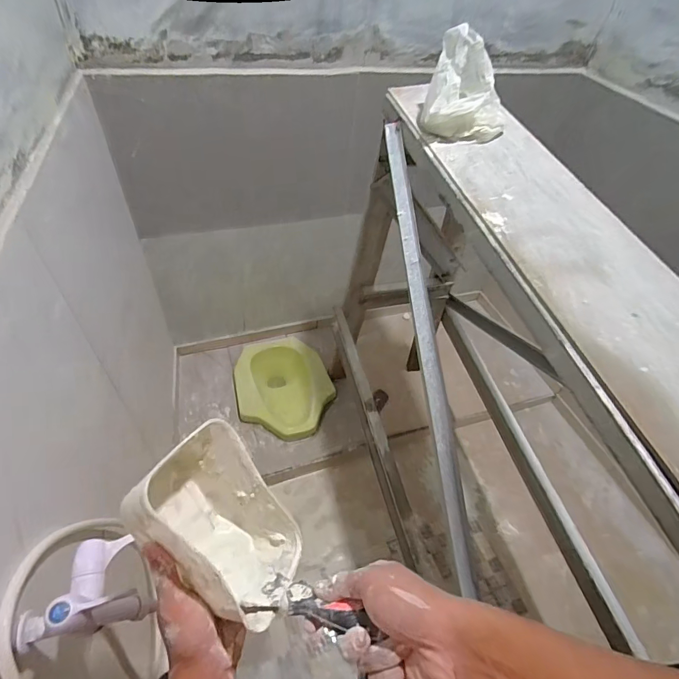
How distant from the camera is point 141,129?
44.66 inches

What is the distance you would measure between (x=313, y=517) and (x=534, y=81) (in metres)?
1.684

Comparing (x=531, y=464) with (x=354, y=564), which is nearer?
(x=531, y=464)

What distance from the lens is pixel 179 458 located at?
1.413ft

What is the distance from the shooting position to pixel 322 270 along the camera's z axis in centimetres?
168.2

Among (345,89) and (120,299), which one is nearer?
(120,299)

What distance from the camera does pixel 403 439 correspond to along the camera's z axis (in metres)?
1.588

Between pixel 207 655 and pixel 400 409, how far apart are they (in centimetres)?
130.1

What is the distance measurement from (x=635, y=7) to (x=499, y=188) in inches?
47.23

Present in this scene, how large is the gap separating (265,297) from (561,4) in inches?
54.78

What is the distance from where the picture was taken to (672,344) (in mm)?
487

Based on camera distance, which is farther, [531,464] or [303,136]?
[303,136]

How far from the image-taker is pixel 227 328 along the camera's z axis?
68.82 inches

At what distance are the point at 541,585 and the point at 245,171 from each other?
5.413ft

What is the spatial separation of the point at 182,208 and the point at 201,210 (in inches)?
2.42

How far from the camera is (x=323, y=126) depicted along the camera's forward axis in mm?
1312

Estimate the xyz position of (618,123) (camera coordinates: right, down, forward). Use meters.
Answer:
(0.957, -0.741, 1.420)

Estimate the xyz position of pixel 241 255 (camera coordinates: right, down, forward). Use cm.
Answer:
(-37.0, -31.9, 156.5)

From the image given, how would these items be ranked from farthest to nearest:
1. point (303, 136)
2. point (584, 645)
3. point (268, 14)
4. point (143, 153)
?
point (303, 136) → point (143, 153) → point (268, 14) → point (584, 645)

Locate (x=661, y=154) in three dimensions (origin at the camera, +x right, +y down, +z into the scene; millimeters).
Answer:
(1057, -610, 1360)

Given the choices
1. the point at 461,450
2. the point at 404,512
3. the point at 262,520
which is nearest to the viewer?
the point at 262,520

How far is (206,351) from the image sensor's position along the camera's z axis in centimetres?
174.3

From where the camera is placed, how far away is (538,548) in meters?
1.400
